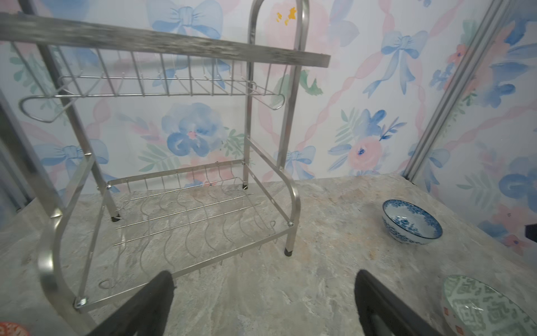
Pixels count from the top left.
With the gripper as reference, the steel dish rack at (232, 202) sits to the left.
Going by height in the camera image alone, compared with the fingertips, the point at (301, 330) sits lower.
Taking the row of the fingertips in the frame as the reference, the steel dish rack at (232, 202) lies above it.
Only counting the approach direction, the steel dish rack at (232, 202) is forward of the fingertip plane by 35.3 centimetres.
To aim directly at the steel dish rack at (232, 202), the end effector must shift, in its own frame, down.
